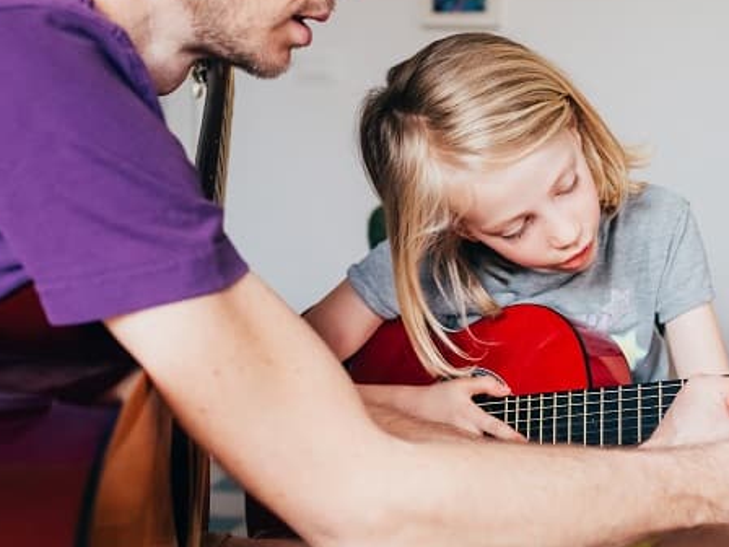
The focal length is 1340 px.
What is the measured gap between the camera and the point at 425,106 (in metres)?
1.95

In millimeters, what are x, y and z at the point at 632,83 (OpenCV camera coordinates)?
(813, -577, 4019)

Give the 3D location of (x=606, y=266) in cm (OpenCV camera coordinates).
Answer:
(36, -1, 198)

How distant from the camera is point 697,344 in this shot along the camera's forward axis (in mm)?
1916

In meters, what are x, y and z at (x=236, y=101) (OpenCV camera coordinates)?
(-0.41, -0.55, 4.30)

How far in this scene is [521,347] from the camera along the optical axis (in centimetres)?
188

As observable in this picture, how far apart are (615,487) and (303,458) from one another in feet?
1.02

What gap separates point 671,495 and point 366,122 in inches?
37.5

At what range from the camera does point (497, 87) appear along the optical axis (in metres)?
1.91

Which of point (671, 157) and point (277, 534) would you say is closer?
point (277, 534)

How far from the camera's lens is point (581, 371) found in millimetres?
1794

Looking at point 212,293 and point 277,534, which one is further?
point 277,534

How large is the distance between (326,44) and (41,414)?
11.1 feet

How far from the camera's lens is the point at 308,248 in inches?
170

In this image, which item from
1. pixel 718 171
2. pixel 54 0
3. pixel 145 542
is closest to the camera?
pixel 145 542

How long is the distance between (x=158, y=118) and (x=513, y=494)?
456 mm

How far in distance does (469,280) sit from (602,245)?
208mm

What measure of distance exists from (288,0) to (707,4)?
276cm

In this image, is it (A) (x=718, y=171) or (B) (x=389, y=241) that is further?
(A) (x=718, y=171)

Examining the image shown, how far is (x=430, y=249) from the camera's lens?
6.60 ft

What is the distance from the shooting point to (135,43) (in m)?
1.47

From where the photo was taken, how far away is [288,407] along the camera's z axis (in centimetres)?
114

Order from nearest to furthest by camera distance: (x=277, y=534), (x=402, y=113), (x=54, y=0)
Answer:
(x=54, y=0) < (x=277, y=534) < (x=402, y=113)
